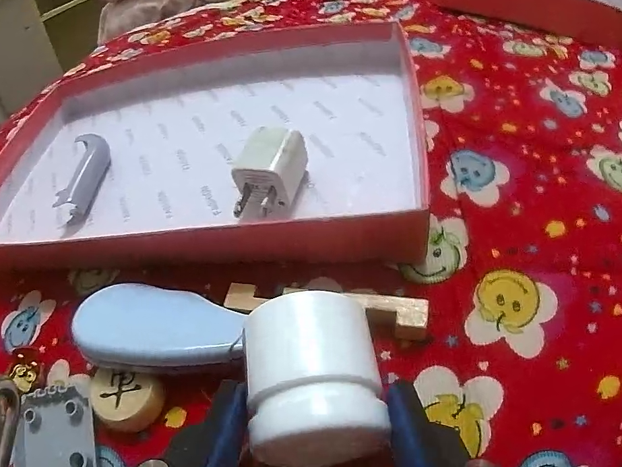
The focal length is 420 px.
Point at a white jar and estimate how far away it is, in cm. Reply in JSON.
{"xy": [317, 408], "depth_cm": 10.3}
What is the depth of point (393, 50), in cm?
24.1
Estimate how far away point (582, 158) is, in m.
0.184
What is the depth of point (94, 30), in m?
1.213
